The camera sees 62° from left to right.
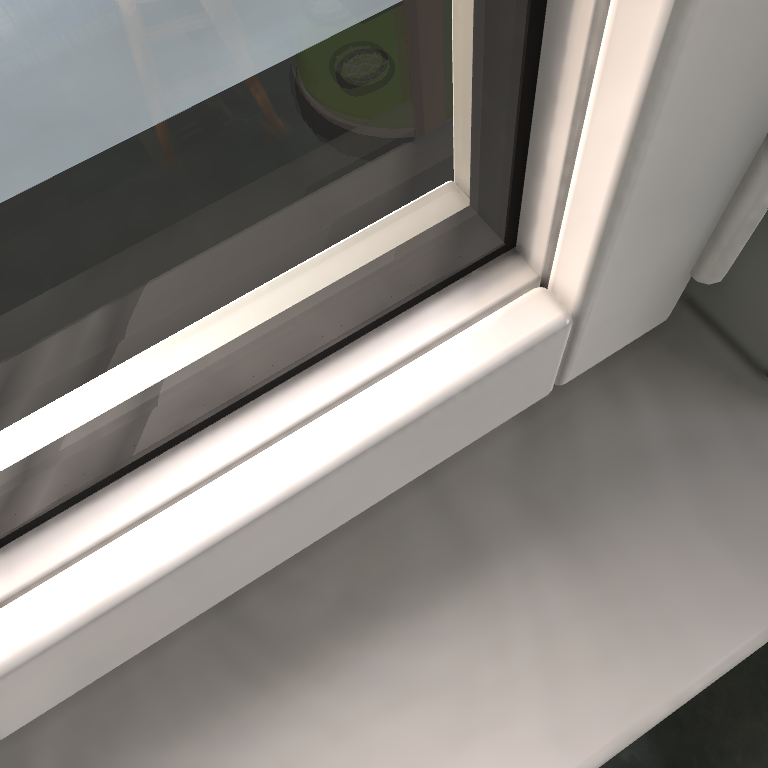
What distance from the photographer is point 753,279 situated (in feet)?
0.910

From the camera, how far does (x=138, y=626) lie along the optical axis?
0.707 ft

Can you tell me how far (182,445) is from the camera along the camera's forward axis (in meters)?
0.209

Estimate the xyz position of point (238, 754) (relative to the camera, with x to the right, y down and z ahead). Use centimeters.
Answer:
(-5.9, 15.0, 25.8)

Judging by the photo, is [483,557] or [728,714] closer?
[483,557]

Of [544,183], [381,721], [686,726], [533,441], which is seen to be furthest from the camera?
[686,726]

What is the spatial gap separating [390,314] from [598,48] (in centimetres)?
10.2

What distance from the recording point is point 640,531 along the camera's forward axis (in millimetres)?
279

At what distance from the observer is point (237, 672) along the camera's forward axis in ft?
0.891

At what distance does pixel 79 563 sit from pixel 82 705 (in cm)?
11.7

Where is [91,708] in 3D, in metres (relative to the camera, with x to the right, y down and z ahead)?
(-0.125, 0.138, 0.272)

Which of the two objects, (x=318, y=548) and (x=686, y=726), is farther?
(x=686, y=726)

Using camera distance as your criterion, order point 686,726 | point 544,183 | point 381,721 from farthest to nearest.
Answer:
1. point 686,726
2. point 381,721
3. point 544,183

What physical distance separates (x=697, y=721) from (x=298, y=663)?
105.5 centimetres

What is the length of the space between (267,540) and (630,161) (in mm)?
160

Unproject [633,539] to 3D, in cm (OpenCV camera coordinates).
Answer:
(10.9, 6.8, 27.7)

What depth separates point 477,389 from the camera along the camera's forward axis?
0.214 meters

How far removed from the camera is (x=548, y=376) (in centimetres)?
24.5

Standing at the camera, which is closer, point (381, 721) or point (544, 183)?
point (544, 183)

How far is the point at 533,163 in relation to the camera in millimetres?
189

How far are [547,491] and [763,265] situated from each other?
13.2cm

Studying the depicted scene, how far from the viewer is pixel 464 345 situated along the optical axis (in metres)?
0.214

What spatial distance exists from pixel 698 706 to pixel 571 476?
1.015 m
